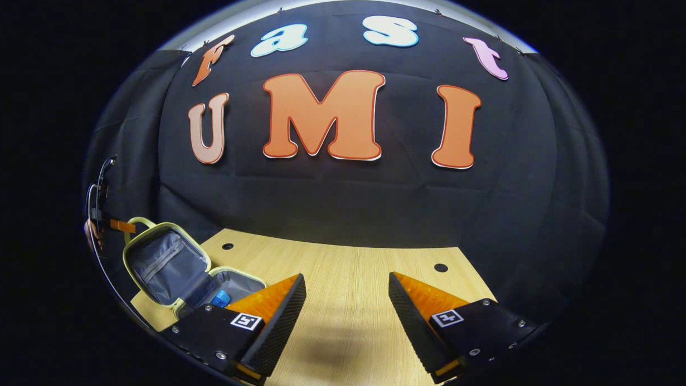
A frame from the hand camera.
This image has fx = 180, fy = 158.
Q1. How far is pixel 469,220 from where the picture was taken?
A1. 0.538 m

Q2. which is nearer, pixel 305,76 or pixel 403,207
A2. pixel 305,76

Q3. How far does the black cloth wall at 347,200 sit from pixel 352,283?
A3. 0.298 m

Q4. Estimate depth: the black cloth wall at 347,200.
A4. 0.564 m

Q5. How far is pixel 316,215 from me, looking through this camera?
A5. 0.605 m

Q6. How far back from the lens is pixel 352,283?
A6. 0.474 m

